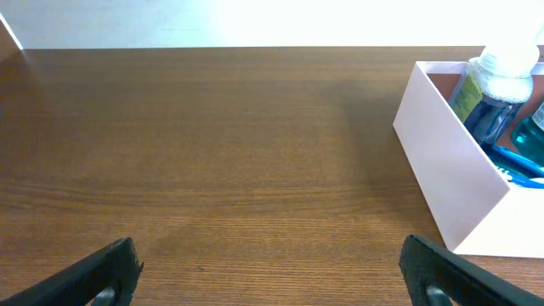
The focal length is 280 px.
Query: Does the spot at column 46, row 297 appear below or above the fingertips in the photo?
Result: Below.
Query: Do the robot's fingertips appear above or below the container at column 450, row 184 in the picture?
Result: Below.
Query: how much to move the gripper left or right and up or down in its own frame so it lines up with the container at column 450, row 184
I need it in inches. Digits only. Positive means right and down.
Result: 6.3, 2.4
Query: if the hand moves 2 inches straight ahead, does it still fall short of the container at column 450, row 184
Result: Yep.
